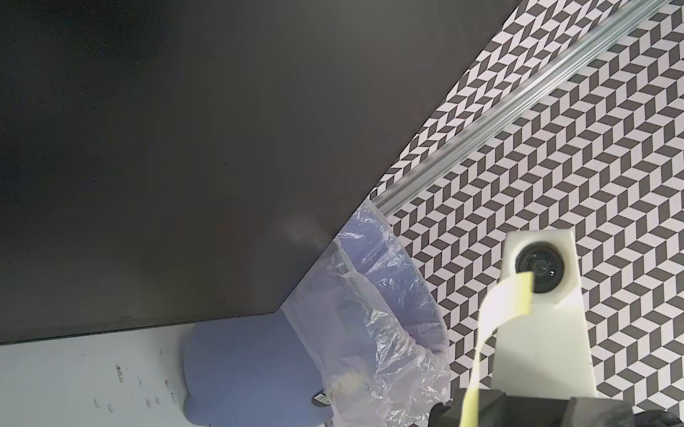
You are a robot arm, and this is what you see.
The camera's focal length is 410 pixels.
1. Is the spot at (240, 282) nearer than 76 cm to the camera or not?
yep
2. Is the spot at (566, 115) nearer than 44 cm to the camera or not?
nope
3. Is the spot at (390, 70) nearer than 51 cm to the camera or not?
yep
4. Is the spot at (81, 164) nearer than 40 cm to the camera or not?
yep
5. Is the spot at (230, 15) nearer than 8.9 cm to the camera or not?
nope
